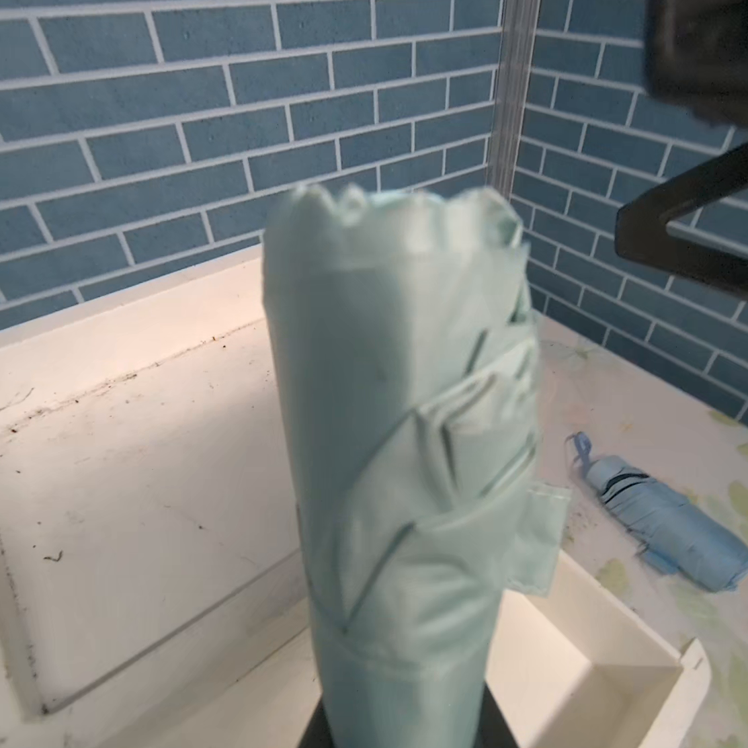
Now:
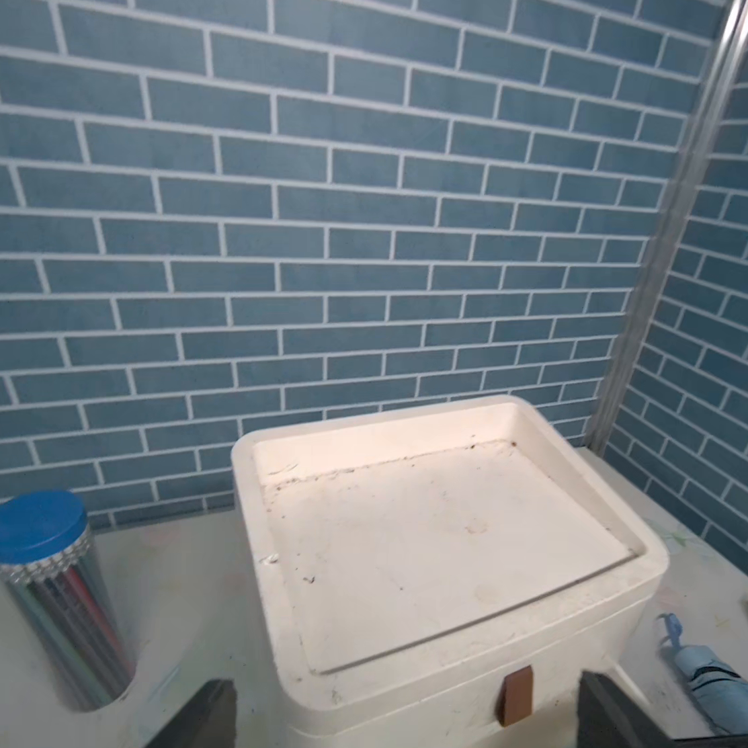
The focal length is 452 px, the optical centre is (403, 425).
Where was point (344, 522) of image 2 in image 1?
[114, 454]
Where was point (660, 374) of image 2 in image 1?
[542, 172]
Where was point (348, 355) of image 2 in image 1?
[153, 224]
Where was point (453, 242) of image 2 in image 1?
[246, 22]
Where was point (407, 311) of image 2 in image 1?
[215, 144]
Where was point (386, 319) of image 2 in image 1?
[189, 162]
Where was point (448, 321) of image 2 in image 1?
[278, 150]
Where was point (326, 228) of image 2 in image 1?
[32, 20]
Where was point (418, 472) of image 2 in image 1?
[231, 353]
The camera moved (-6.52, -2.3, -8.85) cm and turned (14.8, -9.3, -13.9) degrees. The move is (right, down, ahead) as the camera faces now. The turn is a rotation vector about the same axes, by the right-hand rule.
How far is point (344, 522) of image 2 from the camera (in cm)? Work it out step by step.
Match in image 1: (114, 454)
Lens distortion: small
Without the rotation = (114, 454) rotated by (-14.8, 9.3, 13.9) degrees = (189, 507)
Shift in x = 189 - 344 = -155 px
Pixels from centre = 189 - 403 = -214 px
Depth = (focal length * move right - pixels from centre * move ahead) / shift = (452 * (-6.52) - (-214) * (-8.85)) / (-155) = (-2947.04 - 1893.9) / (-155) = -4840.94 / (-155) = 31.2 cm
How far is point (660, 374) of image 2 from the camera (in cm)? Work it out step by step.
Match in image 1: (542, 172)
Lens distortion: small, but non-square pixels can throw off triangulation
Estimated depth: about 78.7 cm
